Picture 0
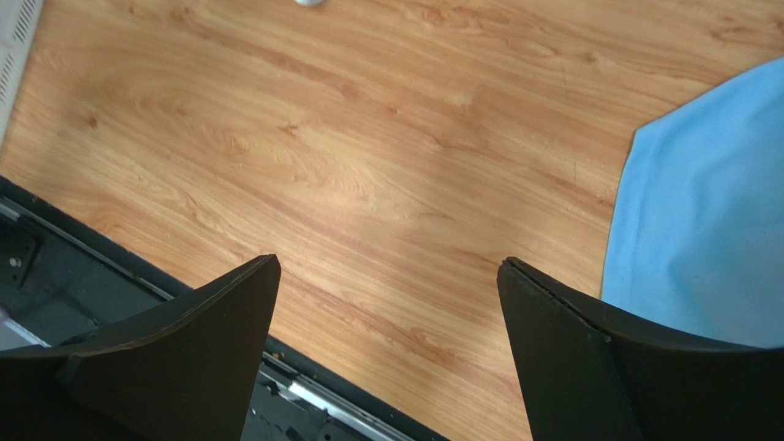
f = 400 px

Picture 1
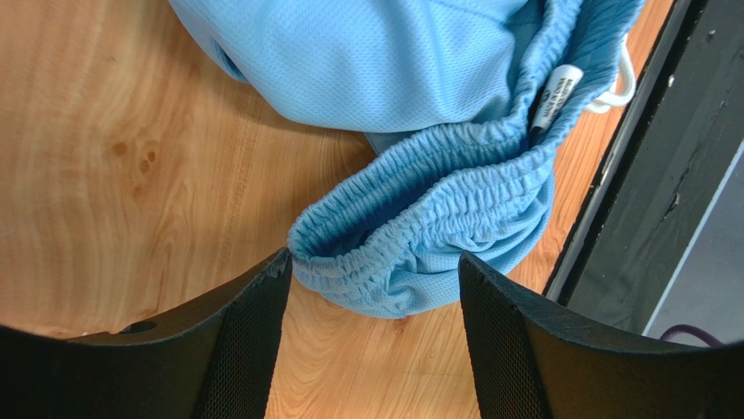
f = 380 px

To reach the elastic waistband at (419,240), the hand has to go right.
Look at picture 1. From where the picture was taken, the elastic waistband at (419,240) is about 167 mm away.
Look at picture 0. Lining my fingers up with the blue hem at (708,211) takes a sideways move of 265 mm right.
